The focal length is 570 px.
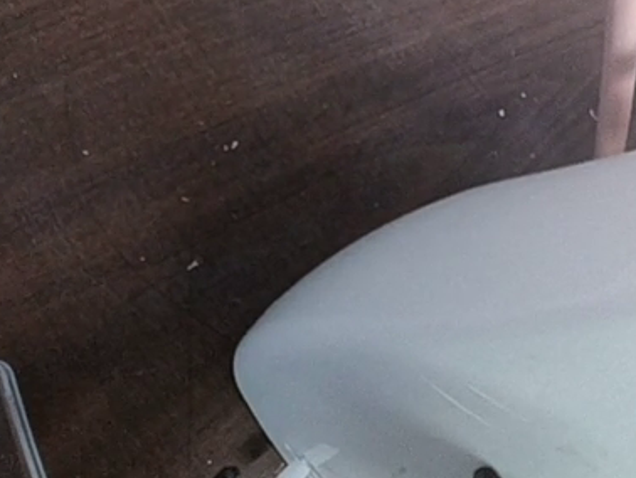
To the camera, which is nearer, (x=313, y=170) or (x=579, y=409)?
(x=579, y=409)

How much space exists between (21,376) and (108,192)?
2.69 inches

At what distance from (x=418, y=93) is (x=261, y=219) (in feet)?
0.314

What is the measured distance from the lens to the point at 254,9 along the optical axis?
231 millimetres

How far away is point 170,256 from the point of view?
186 millimetres

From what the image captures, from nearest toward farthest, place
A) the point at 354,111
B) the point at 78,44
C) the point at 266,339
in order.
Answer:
the point at 266,339 → the point at 78,44 → the point at 354,111

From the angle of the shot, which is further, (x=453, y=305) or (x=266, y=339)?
(x=266, y=339)

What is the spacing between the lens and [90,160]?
18.7 cm

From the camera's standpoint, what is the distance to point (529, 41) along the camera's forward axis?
11.06 inches

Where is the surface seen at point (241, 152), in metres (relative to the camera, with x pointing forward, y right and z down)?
(0.206, -0.028, -0.032)

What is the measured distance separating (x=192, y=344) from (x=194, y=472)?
1.62 inches

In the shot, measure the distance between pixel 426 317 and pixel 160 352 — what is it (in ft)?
0.354

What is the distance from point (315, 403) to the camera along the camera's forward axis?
132mm

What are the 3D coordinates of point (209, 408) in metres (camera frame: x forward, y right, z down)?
(0.173, -0.035, 0.054)

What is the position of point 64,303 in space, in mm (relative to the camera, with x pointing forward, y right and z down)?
(170, -81, 21)

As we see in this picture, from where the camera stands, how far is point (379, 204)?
0.217 metres

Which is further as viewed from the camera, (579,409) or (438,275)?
(438,275)

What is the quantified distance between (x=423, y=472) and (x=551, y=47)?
0.846 feet

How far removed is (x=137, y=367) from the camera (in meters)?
0.171

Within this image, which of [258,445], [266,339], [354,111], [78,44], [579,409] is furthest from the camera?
[354,111]

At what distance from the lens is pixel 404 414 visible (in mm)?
106

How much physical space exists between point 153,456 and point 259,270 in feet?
0.236

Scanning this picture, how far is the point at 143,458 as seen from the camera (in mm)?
162
